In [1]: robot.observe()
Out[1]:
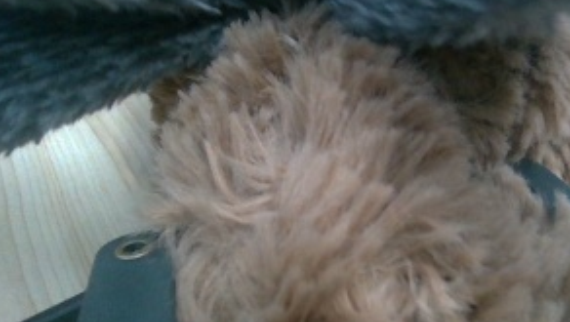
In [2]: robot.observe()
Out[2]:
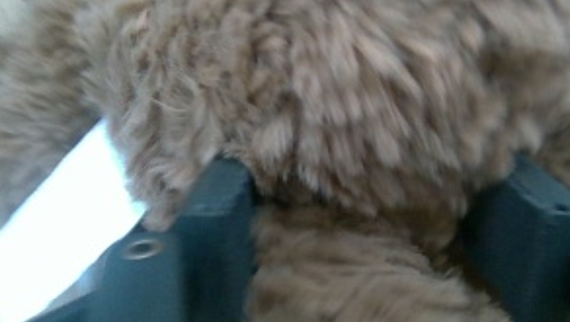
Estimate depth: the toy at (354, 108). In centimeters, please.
7.7 centimetres
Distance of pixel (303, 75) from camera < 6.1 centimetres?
No
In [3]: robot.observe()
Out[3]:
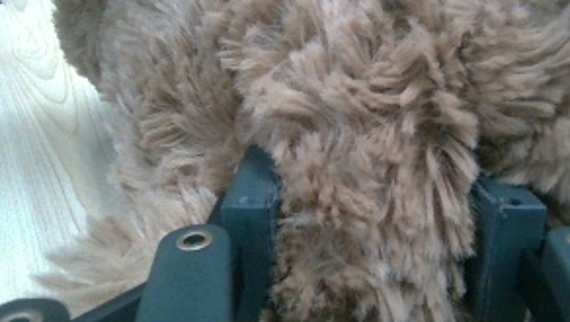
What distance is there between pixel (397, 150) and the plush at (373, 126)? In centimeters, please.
0.6 centimetres
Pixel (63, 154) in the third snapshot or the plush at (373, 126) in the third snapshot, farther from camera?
Pixel (63, 154) in the third snapshot
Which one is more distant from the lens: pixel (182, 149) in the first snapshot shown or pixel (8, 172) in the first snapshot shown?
Pixel (8, 172) in the first snapshot shown
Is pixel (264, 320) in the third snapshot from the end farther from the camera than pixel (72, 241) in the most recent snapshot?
No
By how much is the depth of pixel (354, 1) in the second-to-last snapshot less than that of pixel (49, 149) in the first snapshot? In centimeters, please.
16.2 centimetres
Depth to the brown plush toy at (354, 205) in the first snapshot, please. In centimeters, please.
6.9 centimetres
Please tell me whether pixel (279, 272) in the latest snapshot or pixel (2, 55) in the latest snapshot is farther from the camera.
Pixel (2, 55) in the latest snapshot
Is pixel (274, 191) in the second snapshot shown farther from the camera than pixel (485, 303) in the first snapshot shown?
Yes
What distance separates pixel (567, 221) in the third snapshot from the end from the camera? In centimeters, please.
6.9 centimetres
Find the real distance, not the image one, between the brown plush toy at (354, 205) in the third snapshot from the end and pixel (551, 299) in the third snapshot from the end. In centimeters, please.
3.3 centimetres
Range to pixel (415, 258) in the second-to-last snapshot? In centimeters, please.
8.3 centimetres
